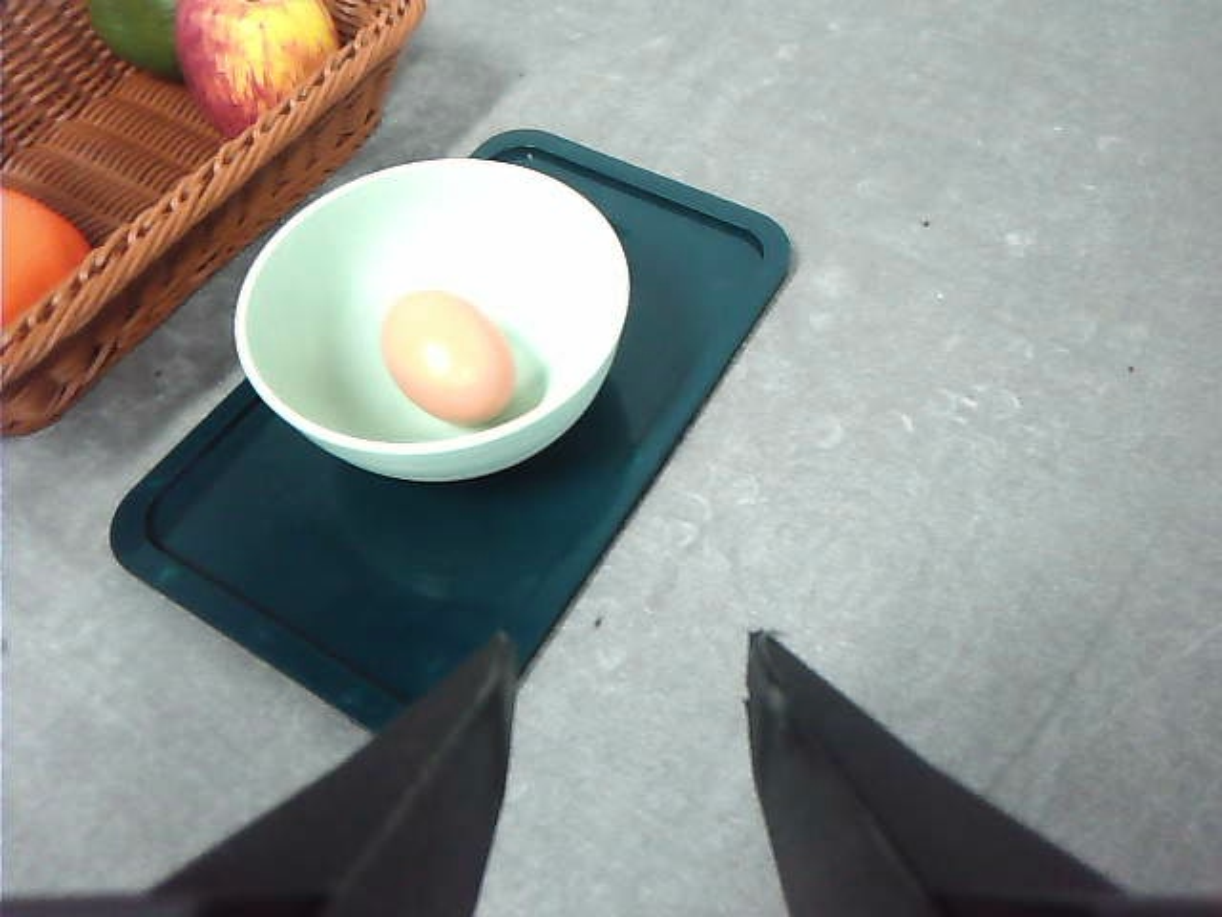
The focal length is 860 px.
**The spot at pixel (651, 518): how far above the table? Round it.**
0 cm

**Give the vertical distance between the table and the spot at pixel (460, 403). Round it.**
3 cm

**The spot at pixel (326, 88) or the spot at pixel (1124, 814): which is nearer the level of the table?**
the spot at pixel (1124, 814)

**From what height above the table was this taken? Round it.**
29 cm

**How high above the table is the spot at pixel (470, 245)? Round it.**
4 cm

